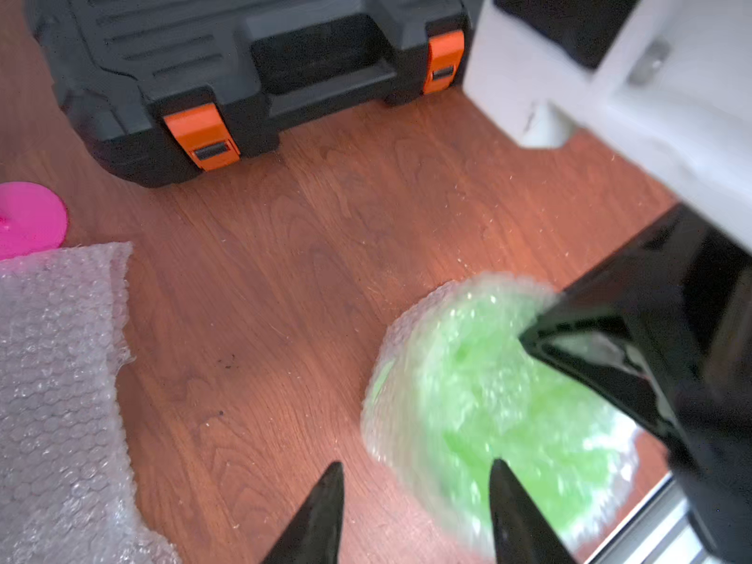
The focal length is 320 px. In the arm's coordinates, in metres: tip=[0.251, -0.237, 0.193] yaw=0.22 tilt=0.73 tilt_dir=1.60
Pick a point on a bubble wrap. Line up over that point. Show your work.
Bubble wrap: pixel (55, 488)
Going straight down, the gripper lands at: (385, 407)
Offset right in the image ≈ -0.228 m
Offset up in the image ≈ -0.046 m
Image right, in the arm's axes = (cos(yaw), sin(yaw)) = (cos(0.22), sin(0.22)) = (0.976, 0.218)
Image up, in the arm's axes = (-sin(yaw), cos(yaw)) = (-0.218, 0.976)
Move = offset right × image right + offset up × image up = -0.228 × (0.976, 0.218) + (-0.046) × (-0.218, 0.976) = (-0.212, -0.095) m
Goal = tip + move = (0.251, -0.237) + (-0.212, -0.095) = (0.039, -0.332) m
Length of the move = √((-0.212)² + (-0.095)²) = 0.232 m
Already lined up (within 0.02 m)? 0.232 ≥ 0.02, so no
